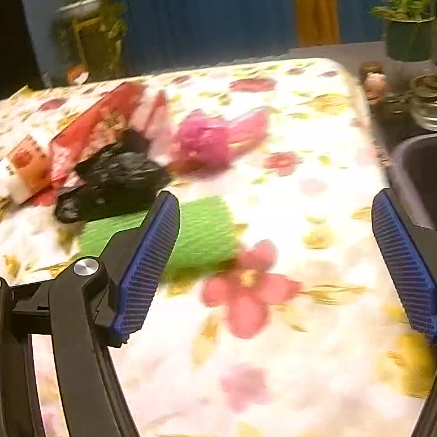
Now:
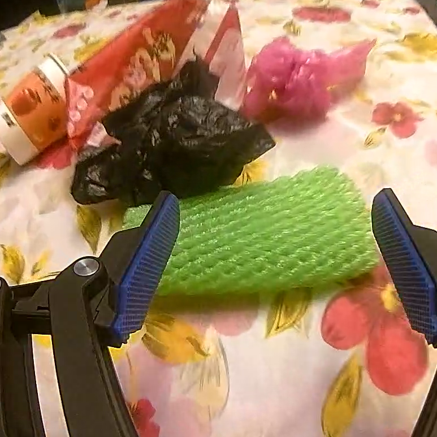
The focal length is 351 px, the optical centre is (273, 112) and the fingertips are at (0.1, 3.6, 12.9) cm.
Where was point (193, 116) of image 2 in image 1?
[125, 163]
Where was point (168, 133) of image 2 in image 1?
[111, 174]
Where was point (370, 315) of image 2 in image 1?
[232, 287]
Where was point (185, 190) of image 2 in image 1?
[122, 209]
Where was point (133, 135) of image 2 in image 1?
[92, 177]
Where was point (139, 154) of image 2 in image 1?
[95, 188]
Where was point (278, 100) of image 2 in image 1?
[195, 155]
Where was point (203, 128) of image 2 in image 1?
[130, 169]
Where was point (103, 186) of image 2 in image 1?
[75, 212]
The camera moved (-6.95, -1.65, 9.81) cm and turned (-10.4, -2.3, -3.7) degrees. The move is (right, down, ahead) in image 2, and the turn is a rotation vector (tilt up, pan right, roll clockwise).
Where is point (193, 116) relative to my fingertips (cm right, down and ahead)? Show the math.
Match in image 1: (125, 163)
Lens distortion: too large to triangulate
Depth ≈ 17.2 cm
Right of the camera = (x − centre x) × depth ÷ focal length = (193 − 273) × 17.2 ÷ 351 = -3.9 cm
Down from the camera = (y − centre y) × depth ÷ focal length = (116 − 112) × 17.2 ÷ 351 = 0.2 cm
From the fingertips = (right, down, depth) − fingertips = (-3.9, 0.2, 17.2) − (0.1, 3.6, 12.9) = (-4.0, -3.4, 4.3) cm
Would the fingertips close on that exact spot? no
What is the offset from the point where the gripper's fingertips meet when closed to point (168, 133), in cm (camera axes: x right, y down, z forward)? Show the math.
Match in image 1: (111, 174)
Lens distortion: too large to triangulate
Depth ≈ 16.8 cm
Right of the camera ≈ -5.2 cm
Down from the camera ≈ 1.0 cm
From the fingertips = (right, down, depth) − fingertips = (-5.2, 1.0, 16.8) − (0.1, 3.6, 12.9) = (-5.3, -2.6, 3.9) cm
Would the fingertips close on that exact spot? no
